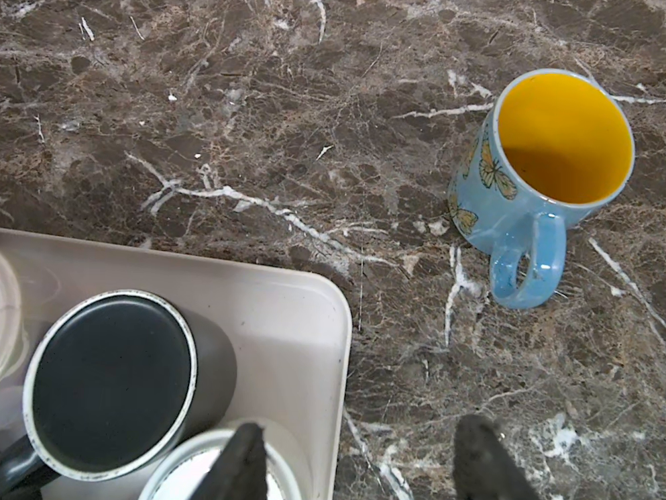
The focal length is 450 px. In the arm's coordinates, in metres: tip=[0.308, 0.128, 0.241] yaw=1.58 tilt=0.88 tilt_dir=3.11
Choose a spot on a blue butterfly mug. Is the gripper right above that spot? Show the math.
Blue butterfly mug: pixel (544, 168)
Going straight down, the gripper lands at: (340, 411)
Error right in the picture ≈ 0.147 m
Error up in the picture ≈ 0.153 m
Picture right, in the arm's axes = (cos(yaw), sin(yaw)) = (cos(1.58), sin(1.58)) = (-0.009, 1.000)
Picture up, in the arm's axes = (-sin(yaw), cos(yaw)) = (-1.000, -0.009)
Move = error right * picture right + error up * picture up = 0.147 * (-0.009, 1.000) + 0.153 * (-1.000, -0.009) = (-0.154, 0.146) m
Target = tip + move = (0.308, 0.128) + (-0.154, 0.146) = (0.154, 0.274) m
Length of the move = sqrt((-0.154)^2 + 0.146^2) = 0.212 m
Lined up (within 0.02 m)? 0.212 >= 0.02, so no
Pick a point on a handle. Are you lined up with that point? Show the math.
Handle: pixel (548, 241)
Going straight down, the gripper lands at: (340, 411)
Error right in the picture ≈ 0.113 m
Error up in the picture ≈ 0.081 m
Picture right, in the arm's axes = (cos(yaw), sin(yaw)) = (cos(1.58), sin(1.58)) = (-0.009, 1.000)
Picture up, in the arm's axes = (-sin(yaw), cos(yaw)) = (-1.000, -0.009)
Move = error right * picture right + error up * picture up = 0.113 * (-0.009, 1.000) + 0.081 * (-1.000, -0.009) = (-0.082, 0.112) m
Target = tip + move = (0.308, 0.128) + (-0.082, 0.112) = (0.226, 0.240) m
Length of the move = sqrt((-0.082)^2 + 0.112^2) = 0.139 m
Lined up (within 0.02 m)? 0.139 >= 0.02, so no
